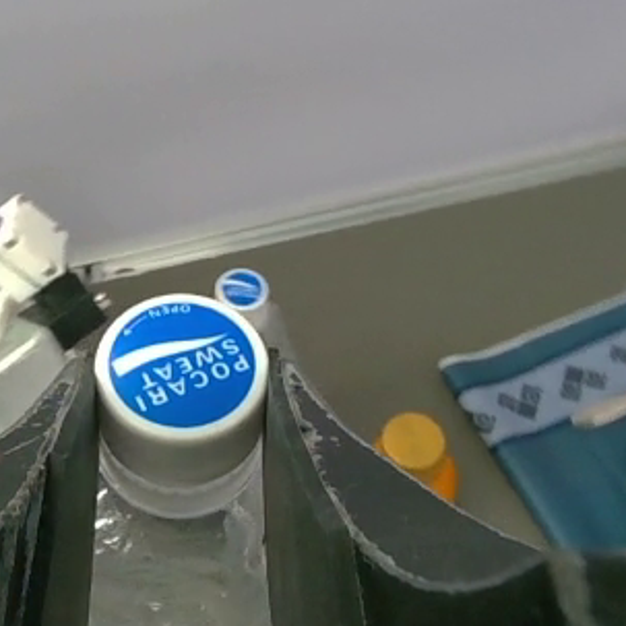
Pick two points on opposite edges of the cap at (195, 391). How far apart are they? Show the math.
Physical size: about 2.7 cm
Endpoints: (98, 391), (265, 391)
Size in the image = 265 - 98 = 167 px
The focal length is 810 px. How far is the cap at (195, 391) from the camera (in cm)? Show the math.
Distance = focal length * physical size / size in the image = 810 * 2.7 / 167 = 13.1 cm
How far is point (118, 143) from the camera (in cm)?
75.0
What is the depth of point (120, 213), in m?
0.819
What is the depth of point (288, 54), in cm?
70.4
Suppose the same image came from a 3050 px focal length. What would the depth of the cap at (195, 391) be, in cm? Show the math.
Distance = focal length * physical size / size in the image = 3050 * 2.7 / 167 = 49.3 cm
